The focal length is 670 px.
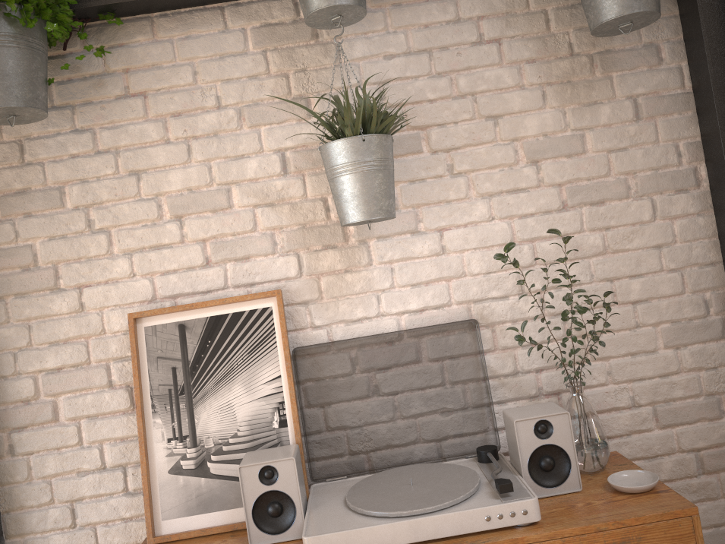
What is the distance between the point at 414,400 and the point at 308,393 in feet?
0.94

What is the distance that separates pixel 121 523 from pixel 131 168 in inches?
37.9

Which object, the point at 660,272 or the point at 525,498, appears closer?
the point at 525,498

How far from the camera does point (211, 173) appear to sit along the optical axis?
1848 mm

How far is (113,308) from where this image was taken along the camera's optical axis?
1.85 metres

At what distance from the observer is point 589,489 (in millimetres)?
1604

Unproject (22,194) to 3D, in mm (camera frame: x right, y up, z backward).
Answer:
(-931, 211, -1837)

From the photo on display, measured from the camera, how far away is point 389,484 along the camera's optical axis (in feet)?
5.42

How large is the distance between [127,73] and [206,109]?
24cm

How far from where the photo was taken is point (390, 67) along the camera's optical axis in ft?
6.09

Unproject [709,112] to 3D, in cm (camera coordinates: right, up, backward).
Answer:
(94, 43, -181)

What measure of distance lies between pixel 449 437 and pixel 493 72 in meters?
1.01

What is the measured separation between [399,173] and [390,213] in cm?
25

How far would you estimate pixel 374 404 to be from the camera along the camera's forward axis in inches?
72.3

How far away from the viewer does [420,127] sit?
6.10 feet

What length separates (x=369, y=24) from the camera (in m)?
1.85

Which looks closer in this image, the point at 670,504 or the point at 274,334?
the point at 670,504

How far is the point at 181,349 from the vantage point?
1.80 meters

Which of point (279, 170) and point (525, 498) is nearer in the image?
point (525, 498)

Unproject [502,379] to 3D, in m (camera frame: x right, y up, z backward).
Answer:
(0.39, -0.30, -1.87)

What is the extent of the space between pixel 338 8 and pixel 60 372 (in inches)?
47.7
